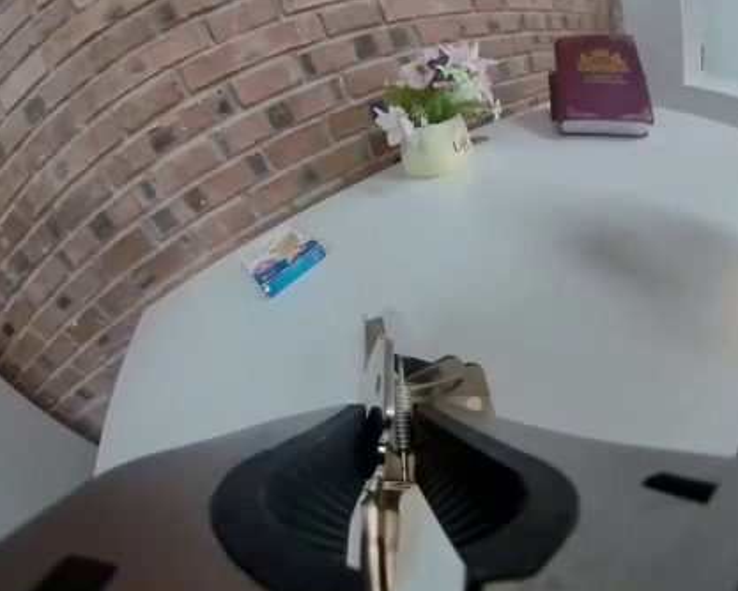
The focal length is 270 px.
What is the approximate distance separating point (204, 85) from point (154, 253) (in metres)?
0.295

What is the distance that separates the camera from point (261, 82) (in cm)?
33.6

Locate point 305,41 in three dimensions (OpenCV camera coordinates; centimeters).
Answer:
(-11.3, -41.3, 32.3)

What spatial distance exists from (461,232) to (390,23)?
0.441 m

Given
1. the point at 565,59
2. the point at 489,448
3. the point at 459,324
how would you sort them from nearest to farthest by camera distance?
the point at 489,448 < the point at 459,324 < the point at 565,59

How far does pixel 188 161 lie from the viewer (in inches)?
14.06

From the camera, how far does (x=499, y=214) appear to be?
27.2 centimetres

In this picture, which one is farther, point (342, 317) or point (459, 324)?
point (342, 317)

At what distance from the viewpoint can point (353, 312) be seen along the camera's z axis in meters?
0.251

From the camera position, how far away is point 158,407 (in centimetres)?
25.0

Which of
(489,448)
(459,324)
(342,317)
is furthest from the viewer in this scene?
(342,317)

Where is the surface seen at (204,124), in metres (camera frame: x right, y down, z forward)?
(-0.266, -0.263, 0.337)

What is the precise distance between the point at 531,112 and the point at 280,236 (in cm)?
66.3

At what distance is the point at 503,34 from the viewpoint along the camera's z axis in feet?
1.390

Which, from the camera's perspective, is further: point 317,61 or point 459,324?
point 317,61

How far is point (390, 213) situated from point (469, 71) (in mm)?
228

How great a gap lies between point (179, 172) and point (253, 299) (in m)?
0.263

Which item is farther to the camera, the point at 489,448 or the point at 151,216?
the point at 151,216

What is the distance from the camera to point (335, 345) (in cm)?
23.0

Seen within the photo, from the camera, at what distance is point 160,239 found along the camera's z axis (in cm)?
39.8

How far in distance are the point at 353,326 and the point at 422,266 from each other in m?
0.091

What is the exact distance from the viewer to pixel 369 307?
0.815ft

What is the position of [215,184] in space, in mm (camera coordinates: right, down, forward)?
(-263, -181, 395)
